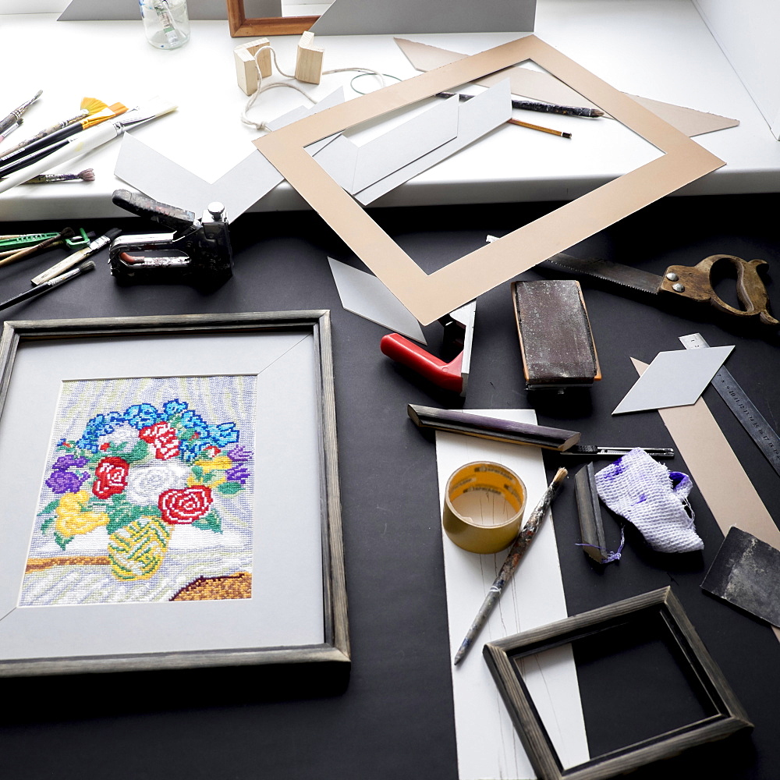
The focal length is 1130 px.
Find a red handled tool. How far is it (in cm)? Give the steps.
Position in the image: (449, 349)
Edge pixels: (398, 362), (471, 342)
Size in the image = √((471 − 398)² + (362 − 342)²) = 76 px
Real size ≈ 8.6 cm
Depth = focal length × real size / size in the image = 1130 × 8.6 / 76 = 127.9 cm
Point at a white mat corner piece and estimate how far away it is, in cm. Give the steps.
Position in the image: (673, 379)
Edge pixels: (612, 412), (732, 348)
Size in the image = √((732 − 612)² + (412 − 348)²) = 136 px
Real size ≈ 15.6 cm
Depth = focal length × real size / size in the image = 1130 × 15.6 / 136 = 129.6 cm
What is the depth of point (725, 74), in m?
1.585
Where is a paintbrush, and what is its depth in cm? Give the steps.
Position in the image: (511, 561)
Edge pixels: (455, 664), (562, 468)
Size in the image = √((562 − 455)² + (664 − 468)²) = 223 px
Real size ≈ 23.0 cm
Depth = focal length × real size / size in the image = 1130 × 23.0 / 223 = 116.5 cm
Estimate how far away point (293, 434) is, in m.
1.218
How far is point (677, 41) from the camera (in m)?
1.639
